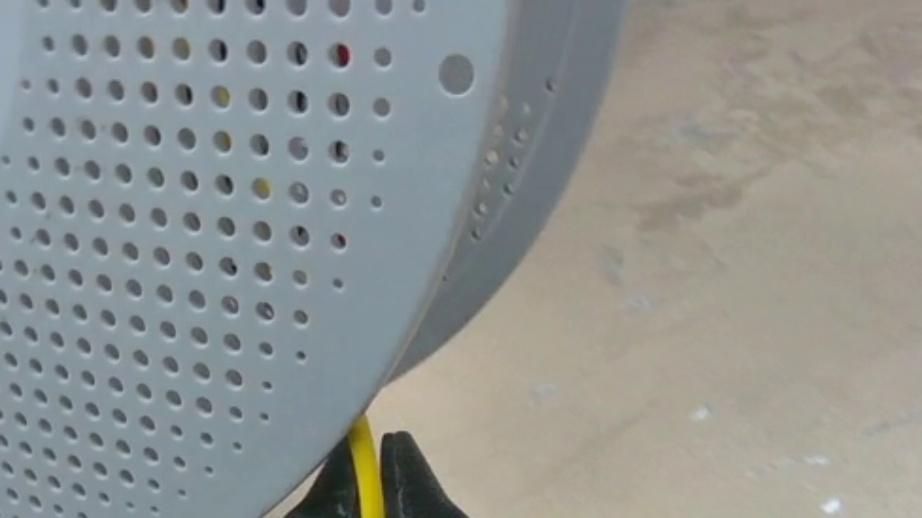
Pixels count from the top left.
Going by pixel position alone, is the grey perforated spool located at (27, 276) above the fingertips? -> Yes.
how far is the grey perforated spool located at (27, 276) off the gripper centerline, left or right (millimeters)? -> Left by 47 mm.
